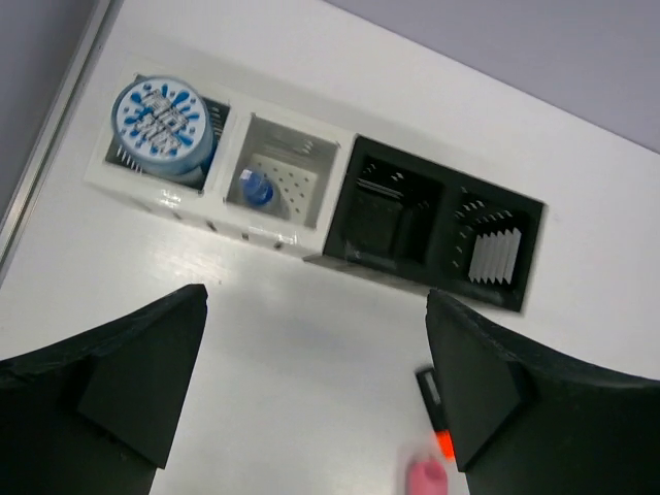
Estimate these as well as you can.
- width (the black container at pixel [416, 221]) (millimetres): 104
